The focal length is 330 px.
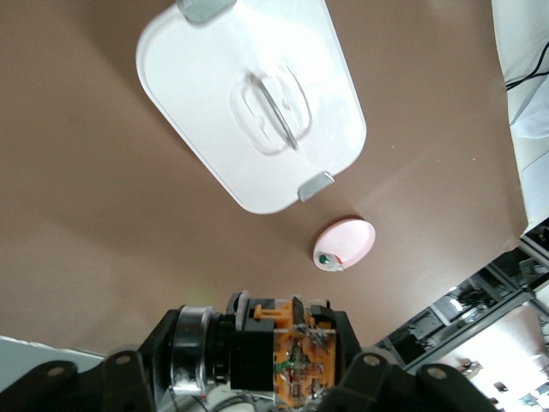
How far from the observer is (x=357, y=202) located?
33.33 inches

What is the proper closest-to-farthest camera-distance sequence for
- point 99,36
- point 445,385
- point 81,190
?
point 445,385 → point 99,36 → point 81,190

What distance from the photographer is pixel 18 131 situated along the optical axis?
1.646ft

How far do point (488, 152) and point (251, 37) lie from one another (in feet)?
2.620

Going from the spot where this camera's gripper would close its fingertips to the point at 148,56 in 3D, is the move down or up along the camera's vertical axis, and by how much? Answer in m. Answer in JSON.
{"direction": "up", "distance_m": 0.231}

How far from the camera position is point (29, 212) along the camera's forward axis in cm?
57.9

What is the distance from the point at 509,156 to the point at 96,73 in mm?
1043

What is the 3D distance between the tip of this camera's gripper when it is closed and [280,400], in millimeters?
42

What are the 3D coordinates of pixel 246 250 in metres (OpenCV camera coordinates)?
(-0.075, 0.099, 0.814)

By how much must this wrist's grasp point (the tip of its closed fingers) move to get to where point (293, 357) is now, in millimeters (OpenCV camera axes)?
(17, -7, -40)

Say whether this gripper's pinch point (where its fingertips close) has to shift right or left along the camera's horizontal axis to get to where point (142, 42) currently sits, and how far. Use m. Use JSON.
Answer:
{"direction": "left", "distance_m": 0.136}

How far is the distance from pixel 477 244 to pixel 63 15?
1303 mm

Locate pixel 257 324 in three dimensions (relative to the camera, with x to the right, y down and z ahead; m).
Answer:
(-0.007, 0.044, 0.128)

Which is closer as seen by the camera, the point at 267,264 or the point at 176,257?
the point at 176,257

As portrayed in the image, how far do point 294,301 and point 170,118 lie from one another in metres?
0.342

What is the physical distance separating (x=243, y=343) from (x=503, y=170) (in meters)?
1.101

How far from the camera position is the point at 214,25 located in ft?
1.201

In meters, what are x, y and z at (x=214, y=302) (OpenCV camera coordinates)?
(-0.169, 0.248, 0.889)

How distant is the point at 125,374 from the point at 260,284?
819 mm

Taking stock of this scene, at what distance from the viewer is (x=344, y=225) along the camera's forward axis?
2.827ft

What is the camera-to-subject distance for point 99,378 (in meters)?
0.108

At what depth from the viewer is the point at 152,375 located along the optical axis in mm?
118

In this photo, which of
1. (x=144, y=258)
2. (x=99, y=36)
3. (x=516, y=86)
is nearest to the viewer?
(x=99, y=36)

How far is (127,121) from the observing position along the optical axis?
54.6 centimetres

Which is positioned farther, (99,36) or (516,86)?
(516,86)

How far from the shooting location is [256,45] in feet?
1.295

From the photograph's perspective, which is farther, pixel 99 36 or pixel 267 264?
pixel 267 264
